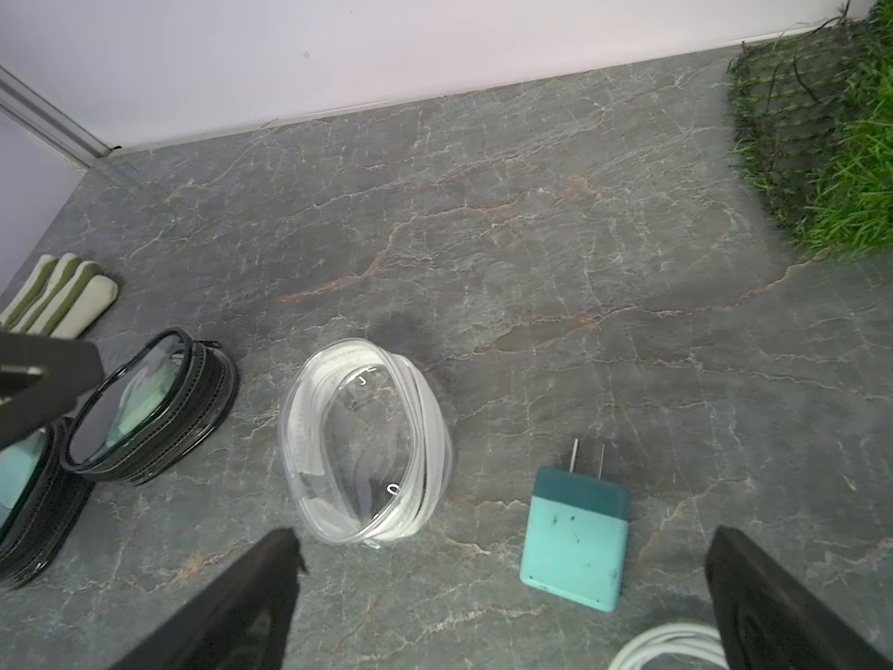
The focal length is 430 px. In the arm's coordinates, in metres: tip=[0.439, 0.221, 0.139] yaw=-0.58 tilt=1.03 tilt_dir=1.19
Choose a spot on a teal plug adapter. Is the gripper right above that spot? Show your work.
Teal plug adapter: pixel (575, 538)
Spot straight below the gripper: (578, 572)
Offset right in the picture: about 0.000 m
Offset up in the picture: about 0.012 m
Picture right, in the arm's axes = (cos(yaw), sin(yaw)) = (cos(-0.58), sin(-0.58)) = (0.836, -0.548)
Picture up, in the arm's axes = (-sin(yaw), cos(yaw)) = (0.548, 0.836)
Move = offset right * picture right + offset up * picture up = 0.000 * (0.836, -0.548) + 0.012 * (0.548, 0.836) = (0.007, 0.010) m
Goal = tip + move = (0.439, 0.221) + (0.007, 0.010) = (0.446, 0.231) m
Distance to move = sqrt(0.007^2 + 0.010^2) = 0.012 m
Lined up (within 0.02 m)? 0.012 < 0.02, so yes
